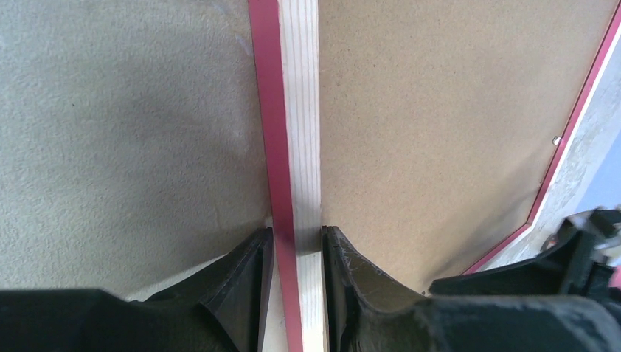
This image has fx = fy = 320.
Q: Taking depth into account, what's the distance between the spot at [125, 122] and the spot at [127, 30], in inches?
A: about 1.0 inches
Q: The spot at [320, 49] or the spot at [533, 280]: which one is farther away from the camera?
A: the spot at [533, 280]
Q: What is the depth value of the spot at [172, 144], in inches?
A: about 4.3 inches
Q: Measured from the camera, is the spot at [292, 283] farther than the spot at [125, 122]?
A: yep
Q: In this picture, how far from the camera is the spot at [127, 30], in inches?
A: about 3.5 inches
